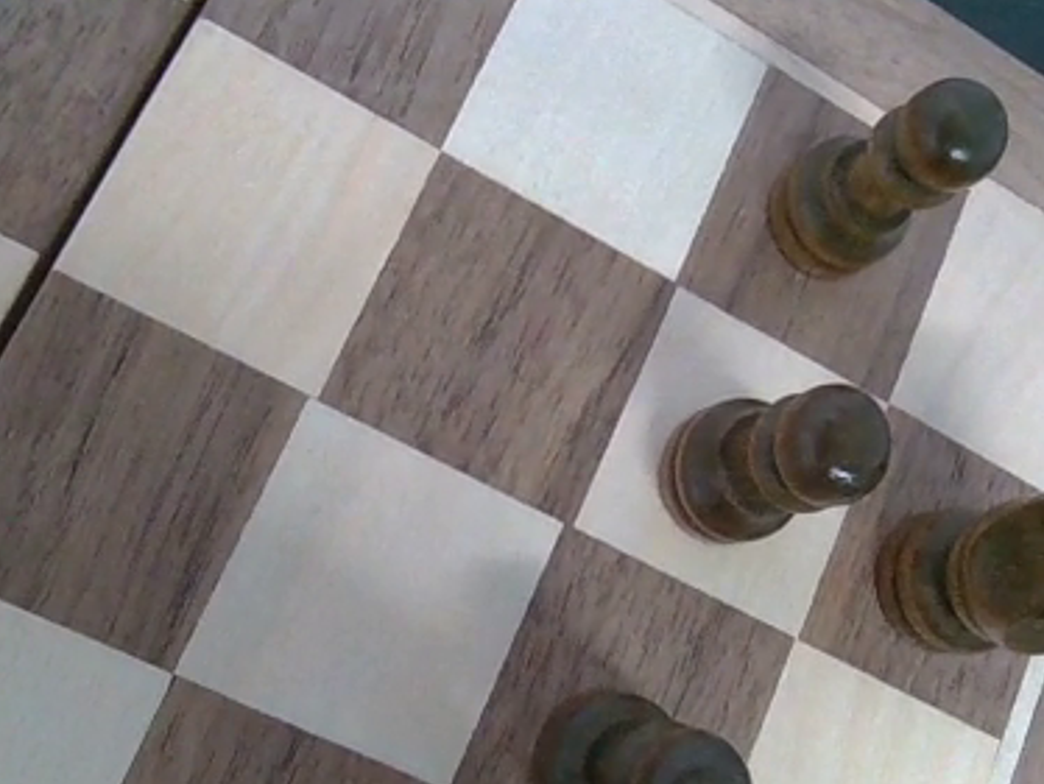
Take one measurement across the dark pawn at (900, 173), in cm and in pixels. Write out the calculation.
Physical span ≈ 2.8 cm
Endpoints: (777, 238), (1007, 118)
Span in the image = √((1007 − 777)² + (238 − 118)²) = 259 px
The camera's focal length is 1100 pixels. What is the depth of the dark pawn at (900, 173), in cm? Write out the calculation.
Depth = focal length × physical span / span in the image = 1100 × 2.8 / 259 = 11.9 cm
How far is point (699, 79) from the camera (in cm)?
12.7
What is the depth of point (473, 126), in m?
0.119
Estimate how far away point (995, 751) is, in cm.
13.0
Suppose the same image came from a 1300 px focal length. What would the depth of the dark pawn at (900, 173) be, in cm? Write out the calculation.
Depth = focal length × physical span / span in the image = 1300 × 2.8 / 259 = 14.1 cm
